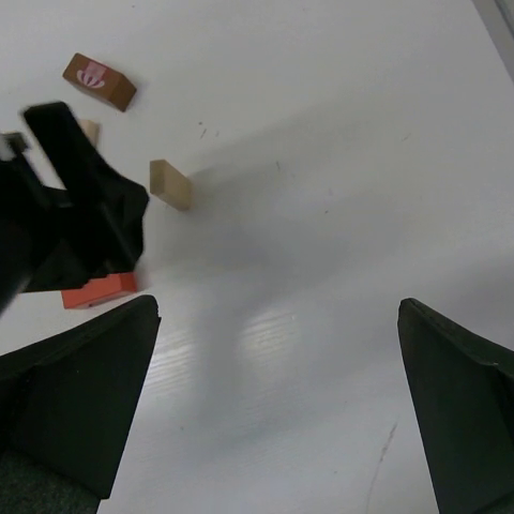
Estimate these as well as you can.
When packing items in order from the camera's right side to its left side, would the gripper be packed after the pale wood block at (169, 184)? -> no
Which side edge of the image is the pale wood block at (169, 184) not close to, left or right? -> right
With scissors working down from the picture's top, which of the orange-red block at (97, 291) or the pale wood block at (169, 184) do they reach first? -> the pale wood block
